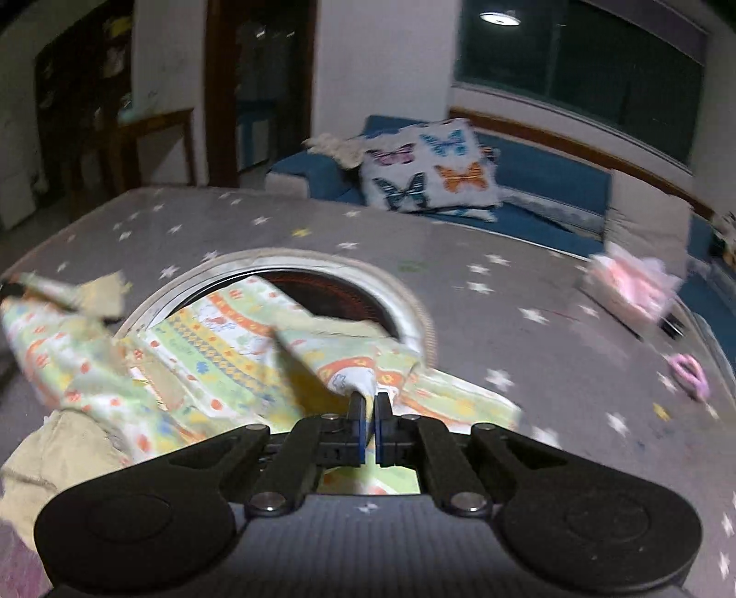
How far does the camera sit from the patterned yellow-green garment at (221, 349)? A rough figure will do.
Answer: 281 millimeters
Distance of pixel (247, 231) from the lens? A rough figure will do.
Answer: 463 millimeters
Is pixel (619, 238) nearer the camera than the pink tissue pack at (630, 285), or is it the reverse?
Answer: The pink tissue pack at (630, 285)
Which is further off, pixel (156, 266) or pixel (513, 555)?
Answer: Pixel (156, 266)
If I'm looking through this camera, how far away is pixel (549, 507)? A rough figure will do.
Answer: 49 millimeters
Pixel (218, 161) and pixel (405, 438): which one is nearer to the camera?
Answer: Pixel (405, 438)
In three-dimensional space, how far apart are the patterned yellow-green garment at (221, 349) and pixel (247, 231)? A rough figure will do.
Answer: 242 millimeters
